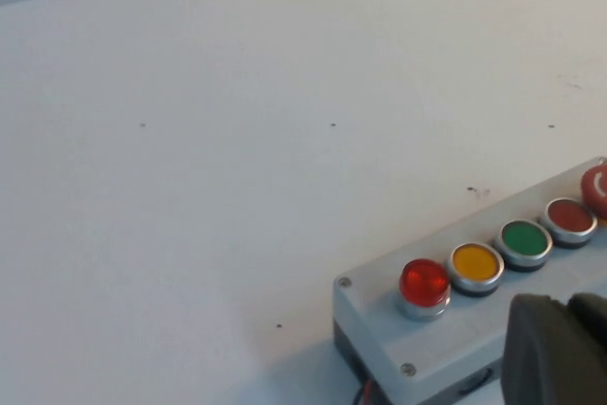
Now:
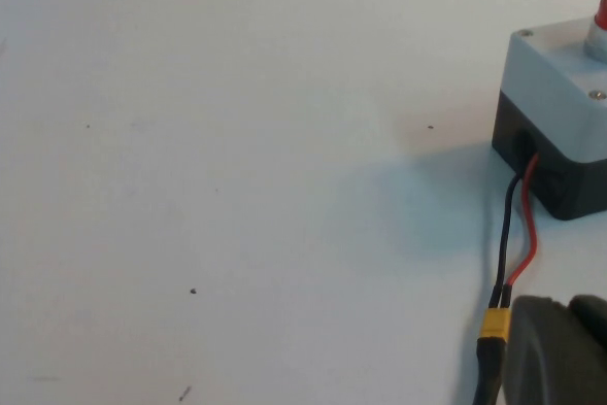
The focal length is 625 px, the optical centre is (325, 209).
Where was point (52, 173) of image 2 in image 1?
out of view
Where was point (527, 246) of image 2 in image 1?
out of view
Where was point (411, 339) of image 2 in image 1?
out of view
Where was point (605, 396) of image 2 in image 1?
on the gripper
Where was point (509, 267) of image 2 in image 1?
out of view
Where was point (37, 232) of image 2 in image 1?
out of view
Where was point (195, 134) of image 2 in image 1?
[65, 375]
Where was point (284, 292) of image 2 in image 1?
out of view
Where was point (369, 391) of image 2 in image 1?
out of view
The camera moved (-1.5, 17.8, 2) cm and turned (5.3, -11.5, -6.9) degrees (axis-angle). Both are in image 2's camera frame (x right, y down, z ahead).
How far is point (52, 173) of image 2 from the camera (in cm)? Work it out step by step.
Match in image 1: out of view, so can't triangulate
Depth by eye ≈ 39.3 cm
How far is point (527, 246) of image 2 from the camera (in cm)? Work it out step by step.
Match in image 1: out of view, so can't triangulate
Depth by eye ≈ 30.8 cm
